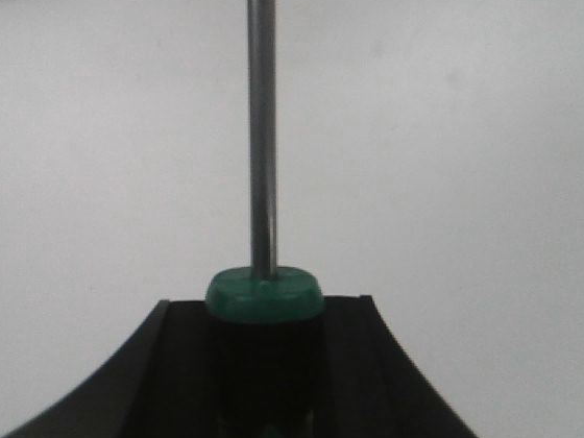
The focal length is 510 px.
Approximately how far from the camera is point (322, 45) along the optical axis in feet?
1.034

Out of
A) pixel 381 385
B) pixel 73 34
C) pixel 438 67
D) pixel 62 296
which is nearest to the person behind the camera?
pixel 381 385

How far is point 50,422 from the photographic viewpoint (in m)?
0.065

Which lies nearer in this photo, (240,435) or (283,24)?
(240,435)

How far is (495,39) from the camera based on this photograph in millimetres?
331

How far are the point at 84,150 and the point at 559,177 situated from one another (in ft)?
0.923

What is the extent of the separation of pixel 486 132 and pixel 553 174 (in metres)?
0.047

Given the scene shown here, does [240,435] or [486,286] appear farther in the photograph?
[486,286]

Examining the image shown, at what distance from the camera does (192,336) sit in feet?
0.305

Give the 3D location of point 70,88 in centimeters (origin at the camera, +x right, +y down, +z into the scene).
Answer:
(-12.8, -7.6, 29.1)

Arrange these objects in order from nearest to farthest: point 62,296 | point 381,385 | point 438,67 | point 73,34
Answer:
point 381,385 < point 62,296 < point 73,34 < point 438,67

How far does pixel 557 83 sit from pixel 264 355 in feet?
1.024

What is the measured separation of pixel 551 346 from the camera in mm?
306

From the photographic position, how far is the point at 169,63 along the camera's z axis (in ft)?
0.987

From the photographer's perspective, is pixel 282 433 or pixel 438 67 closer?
pixel 282 433

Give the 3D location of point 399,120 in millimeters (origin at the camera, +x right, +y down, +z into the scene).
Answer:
(65, -60, 315)

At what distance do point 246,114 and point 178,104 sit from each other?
1.58 inches

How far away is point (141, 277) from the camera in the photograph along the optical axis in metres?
0.282

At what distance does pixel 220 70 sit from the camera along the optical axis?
30.5 cm

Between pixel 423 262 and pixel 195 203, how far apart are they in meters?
0.136

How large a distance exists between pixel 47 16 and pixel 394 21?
0.686 feet

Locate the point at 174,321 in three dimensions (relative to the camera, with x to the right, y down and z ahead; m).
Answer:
(-0.022, 0.019, 0.098)

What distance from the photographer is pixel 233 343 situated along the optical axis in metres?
0.094
